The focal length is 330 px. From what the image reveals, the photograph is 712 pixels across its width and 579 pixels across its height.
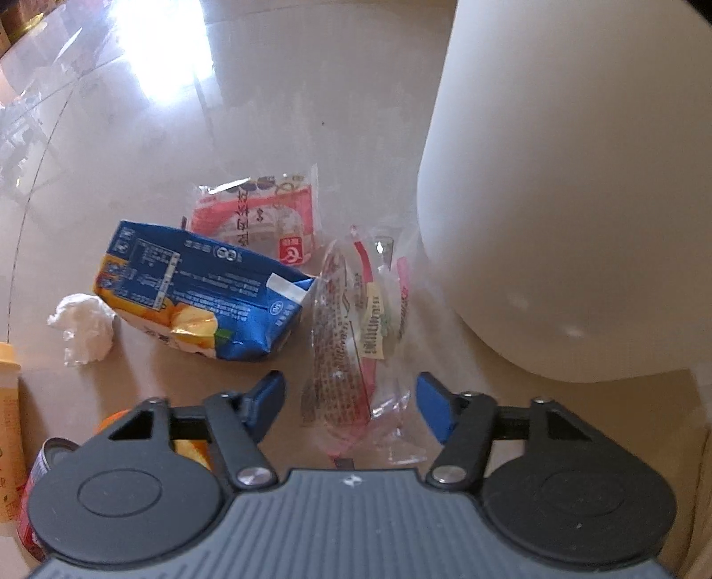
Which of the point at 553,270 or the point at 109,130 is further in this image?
the point at 109,130

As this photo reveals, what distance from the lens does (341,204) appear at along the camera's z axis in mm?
207

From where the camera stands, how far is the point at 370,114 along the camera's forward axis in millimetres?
242

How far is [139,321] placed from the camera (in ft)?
0.45

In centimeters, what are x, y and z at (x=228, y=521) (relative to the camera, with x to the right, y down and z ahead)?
(-2.4, 3.9, 4.5)

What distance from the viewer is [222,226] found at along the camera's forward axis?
7.30 inches

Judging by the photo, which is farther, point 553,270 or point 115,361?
point 115,361

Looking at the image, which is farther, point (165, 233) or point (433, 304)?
point (433, 304)

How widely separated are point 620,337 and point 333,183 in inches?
7.53

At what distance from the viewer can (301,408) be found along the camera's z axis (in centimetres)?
16.5

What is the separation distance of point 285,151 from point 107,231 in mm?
151

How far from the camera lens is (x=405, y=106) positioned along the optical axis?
9.83 inches

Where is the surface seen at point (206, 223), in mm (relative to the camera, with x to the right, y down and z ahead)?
(-96, -48, 184)

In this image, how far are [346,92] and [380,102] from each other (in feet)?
0.11

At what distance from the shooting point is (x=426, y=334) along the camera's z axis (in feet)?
0.60

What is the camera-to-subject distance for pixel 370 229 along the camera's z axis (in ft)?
0.66

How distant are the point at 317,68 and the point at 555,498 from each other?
35.5 cm

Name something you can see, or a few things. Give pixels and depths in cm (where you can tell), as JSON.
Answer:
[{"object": "crumpled blue juice carton", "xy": [200, 290], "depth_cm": 14.8}, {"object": "clear plastic wrapper", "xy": [356, 330]}, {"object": "red-and-white snack packet", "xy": [263, 214], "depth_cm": 19.1}, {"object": "yellow cup", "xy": [9, 432]}, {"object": "red tin can", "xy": [39, 469]}]
